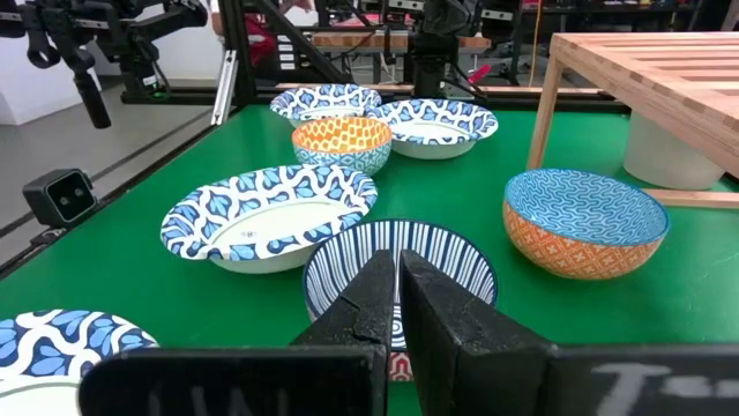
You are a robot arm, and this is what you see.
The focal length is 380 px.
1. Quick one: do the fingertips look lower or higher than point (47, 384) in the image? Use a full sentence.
In the image, the fingertips appear higher than point (47, 384).
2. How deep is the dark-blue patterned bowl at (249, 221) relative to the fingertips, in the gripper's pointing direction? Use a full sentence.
The fingertips would come level with the dark-blue patterned bowl at (249, 221) after a forward move of 0.256 meters.
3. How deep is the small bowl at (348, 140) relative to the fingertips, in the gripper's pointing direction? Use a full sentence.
The fingertips would come level with the small bowl at (348, 140) after a forward move of 0.416 meters.
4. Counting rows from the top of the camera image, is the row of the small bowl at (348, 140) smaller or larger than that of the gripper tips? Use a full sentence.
The row number is smaller for the small bowl at (348, 140).
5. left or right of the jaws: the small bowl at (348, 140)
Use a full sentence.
Horizontally, the small bowl at (348, 140) is offset from the gripper to the left.
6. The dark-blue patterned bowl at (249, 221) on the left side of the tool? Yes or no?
yes
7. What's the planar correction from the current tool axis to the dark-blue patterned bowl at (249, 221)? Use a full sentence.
Aligning the claw with the dark-blue patterned bowl at (249, 221) in the end effector's frame takes 0.130 meters to the left and 0.088 meters down.
